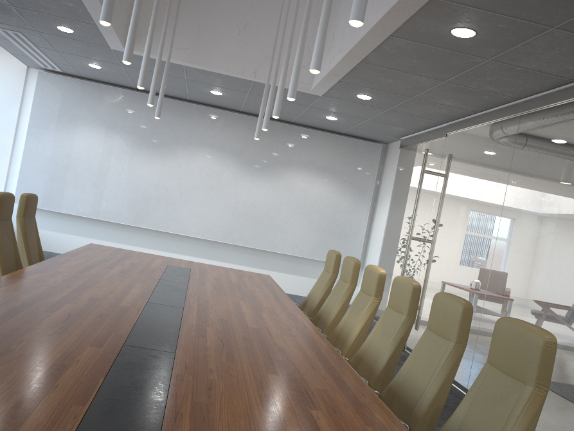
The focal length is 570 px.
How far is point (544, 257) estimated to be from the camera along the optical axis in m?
5.61

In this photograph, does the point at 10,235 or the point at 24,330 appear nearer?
the point at 24,330

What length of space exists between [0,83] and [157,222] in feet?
12.5

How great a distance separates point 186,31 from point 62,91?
12.5ft

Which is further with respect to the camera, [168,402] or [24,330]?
[24,330]

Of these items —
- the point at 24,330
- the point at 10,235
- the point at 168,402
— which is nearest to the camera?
the point at 168,402

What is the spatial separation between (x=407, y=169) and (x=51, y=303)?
24.6ft

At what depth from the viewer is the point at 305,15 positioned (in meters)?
4.65

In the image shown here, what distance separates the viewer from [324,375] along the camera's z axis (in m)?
3.02

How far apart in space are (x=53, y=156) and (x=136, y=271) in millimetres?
5902

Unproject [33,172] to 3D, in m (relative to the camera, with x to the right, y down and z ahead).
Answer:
(-4.64, -0.79, 10.34)

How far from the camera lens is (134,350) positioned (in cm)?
279

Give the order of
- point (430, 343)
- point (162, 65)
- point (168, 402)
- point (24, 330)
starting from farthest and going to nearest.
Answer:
1. point (162, 65)
2. point (430, 343)
3. point (24, 330)
4. point (168, 402)

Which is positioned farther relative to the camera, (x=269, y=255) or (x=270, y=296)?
(x=269, y=255)

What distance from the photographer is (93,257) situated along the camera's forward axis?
5.82 metres

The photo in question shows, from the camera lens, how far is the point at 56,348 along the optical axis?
2.56 m

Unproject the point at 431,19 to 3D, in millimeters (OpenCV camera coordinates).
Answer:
(1189, -1610, 4727)

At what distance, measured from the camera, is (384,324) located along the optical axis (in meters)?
4.38

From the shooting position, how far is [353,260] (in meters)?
5.76

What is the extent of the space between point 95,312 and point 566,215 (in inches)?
170

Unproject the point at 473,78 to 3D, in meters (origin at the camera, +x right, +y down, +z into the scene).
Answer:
(1.98, -1.45, 6.11)

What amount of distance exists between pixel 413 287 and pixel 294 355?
3.99 feet

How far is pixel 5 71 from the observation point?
10.4m
